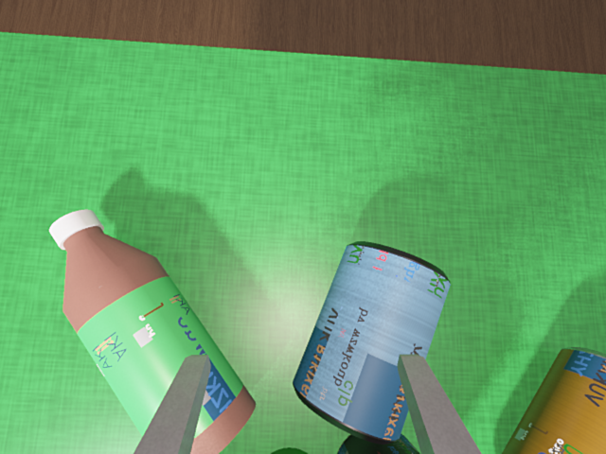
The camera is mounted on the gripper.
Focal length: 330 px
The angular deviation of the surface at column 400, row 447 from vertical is 0 degrees.
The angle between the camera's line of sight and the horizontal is 79 degrees.
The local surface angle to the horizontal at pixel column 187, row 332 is 58 degrees.
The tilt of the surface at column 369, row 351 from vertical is 77 degrees.
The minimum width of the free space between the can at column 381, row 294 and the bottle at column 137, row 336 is 2.8 centimeters.
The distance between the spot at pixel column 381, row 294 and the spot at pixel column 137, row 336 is 14.6 centimeters.
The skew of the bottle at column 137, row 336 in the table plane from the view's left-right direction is 53 degrees.
